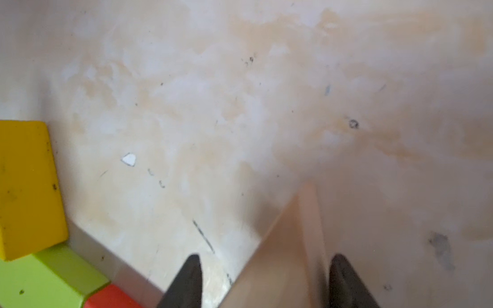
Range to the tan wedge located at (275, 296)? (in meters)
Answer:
Around 0.090 meters.
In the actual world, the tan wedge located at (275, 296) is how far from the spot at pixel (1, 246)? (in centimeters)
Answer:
11.5 centimeters
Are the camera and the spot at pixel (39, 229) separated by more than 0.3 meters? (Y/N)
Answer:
N.
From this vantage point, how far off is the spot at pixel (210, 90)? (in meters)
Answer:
0.126 meters.
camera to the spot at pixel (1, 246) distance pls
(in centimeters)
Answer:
The spot at pixel (1, 246) sits about 13.1 centimeters away.
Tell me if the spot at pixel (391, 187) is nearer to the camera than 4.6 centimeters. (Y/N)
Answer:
N.
